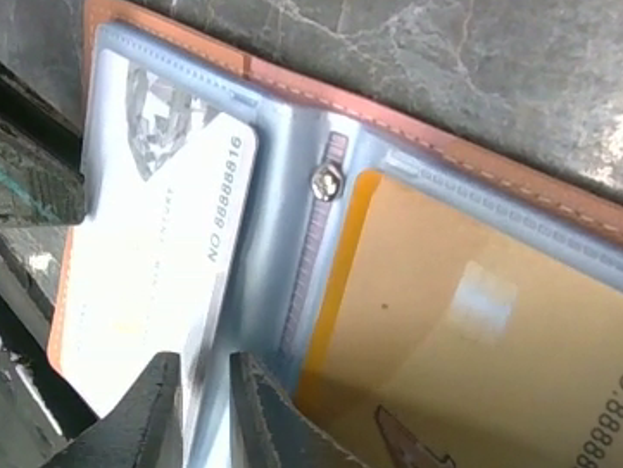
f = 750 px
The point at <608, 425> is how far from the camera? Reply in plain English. The z-distance from the camera to the point at <608, 425> is 10.1 cm.
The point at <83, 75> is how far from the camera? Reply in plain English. The z-distance from the camera to the point at <83, 75> is 18.4 cm.
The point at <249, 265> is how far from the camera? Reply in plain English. The z-distance from the camera to the point at <249, 265> is 13.9 cm.
